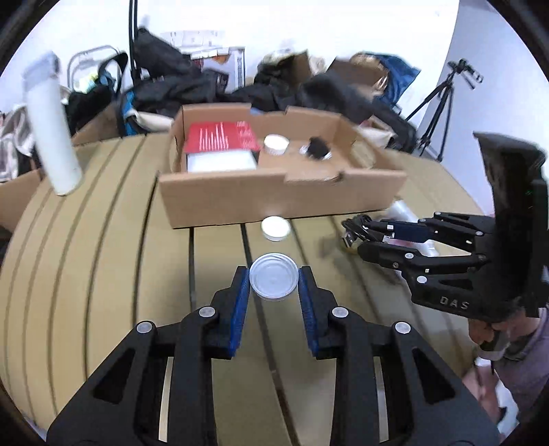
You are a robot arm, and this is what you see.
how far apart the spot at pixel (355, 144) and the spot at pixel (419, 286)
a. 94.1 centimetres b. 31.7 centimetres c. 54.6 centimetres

b

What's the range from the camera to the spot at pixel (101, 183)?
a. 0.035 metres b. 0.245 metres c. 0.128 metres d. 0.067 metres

b

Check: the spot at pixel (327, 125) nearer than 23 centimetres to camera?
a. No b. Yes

a

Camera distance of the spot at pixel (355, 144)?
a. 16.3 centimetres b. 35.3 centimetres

b

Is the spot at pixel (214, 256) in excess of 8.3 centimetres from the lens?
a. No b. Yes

b

